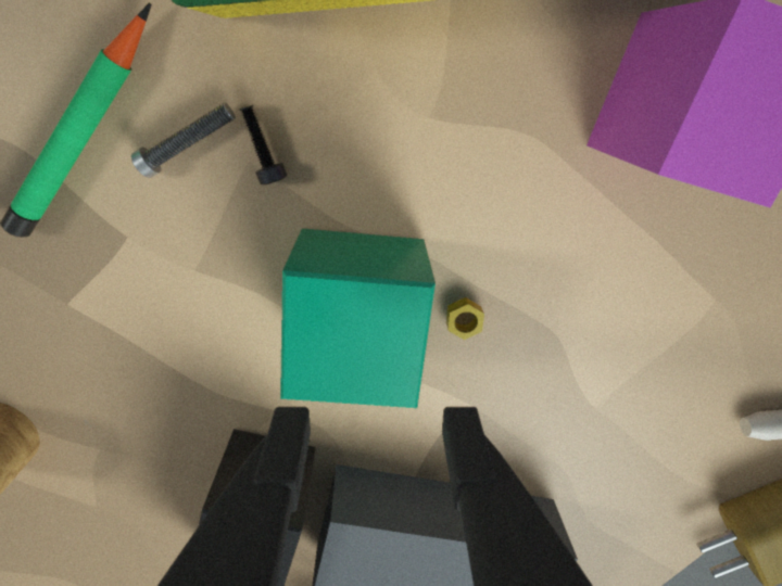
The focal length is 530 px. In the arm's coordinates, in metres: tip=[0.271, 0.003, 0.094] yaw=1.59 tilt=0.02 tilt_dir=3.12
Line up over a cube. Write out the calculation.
Cube: pixel (355, 318)
Spot straight below the gripper: (376, 363)
Offset right in the image: about -0.006 m
Offset up in the image: about 0.015 m
Image right, in the arm's axes = (cos(yaw), sin(yaw)) = (cos(1.59), sin(1.59)) = (-0.019, 1.000)
Image up, in the arm's axes = (-sin(yaw), cos(yaw)) = (-1.000, -0.019)
Move = offset right * image right + offset up * image up = -0.006 * (-0.019, 1.000) + 0.015 * (-1.000, -0.019) = (-0.015, -0.006) m
New position = tip + move = (0.271, 0.003) + (-0.015, -0.006) = (0.256, -0.003) m
Distance to move = sqrt((-0.015)^2 + (-0.006)^2) = 0.016 m
Lined up before moving (within 0.02 m)? 0.016 < 0.02, so yes
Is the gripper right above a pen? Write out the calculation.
Pen: pixel (74, 129)
Spot straight below the gripper: (376, 363)
Offset right in the image: about -0.093 m
Offset up in the image: about 0.062 m
Image right, in the arm's axes = (cos(yaw), sin(yaw)) = (cos(1.59), sin(1.59)) = (-0.019, 1.000)
Image up, in the arm's axes = (-sin(yaw), cos(yaw)) = (-1.000, -0.019)
Move = offset right * image right + offset up * image up = -0.093 * (-0.019, 1.000) + 0.062 * (-1.000, -0.019) = (-0.060, -0.094) m
New position = tip + move = (0.271, 0.003) + (-0.060, -0.094) = (0.211, -0.091) m
Distance to move = sqrt((-0.060)^2 + (-0.094)^2) = 0.112 m
Lined up (within 0.02 m)? 0.112 >= 0.02, so no
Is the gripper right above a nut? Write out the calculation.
Nut: pixel (469, 327)
Spot straight below the gripper: (376, 363)
Offset right in the image: about 0.036 m
Offset up in the image: about -0.008 m (as if seen from straight overhead; perspective puts the point's pixel above the landing spot)
Image right, in the arm's axes = (cos(yaw), sin(yaw)) = (cos(1.59), sin(1.59)) = (-0.019, 1.000)
Image up, in the arm's axes = (-sin(yaw), cos(yaw)) = (-1.000, -0.019)
Move = offset right * image right + offset up * image up = 0.036 * (-0.019, 1.000) + (-0.008) * (-1.000, -0.019) = (0.007, 0.036) m
New position = tip + move = (0.271, 0.003) + (0.007, 0.036) = (0.278, 0.039) m
Distance to move = sqrt(0.007^2 + 0.036^2) = 0.037 m
Lined up (within 0.02 m)? 0.037 >= 0.02, so no
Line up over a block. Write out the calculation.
Block: pixel (398, 532)
Spot straight below the gripper: (376, 363)
Offset right in the image: about 0.009 m
Offset up in the image: about -0.082 m
Image right, in the arm's axes = (cos(yaw), sin(yaw)) = (cos(1.59), sin(1.59)) = (-0.019, 1.000)
Image up, in the arm's axes = (-sin(yaw), cos(yaw)) = (-1.000, -0.019)
Move = offset right * image right + offset up * image up = 0.009 * (-0.019, 1.000) + (-0.082) * (-1.000, -0.019) = (0.082, 0.011) m
New position = tip + move = (0.271, 0.003) + (0.082, 0.011) = (0.353, 0.014) m
Distance to move = sqrt(0.082^2 + 0.011^2) = 0.083 m
Lined up before moving (within 0.02 m)? 0.083 >= 0.02, so no
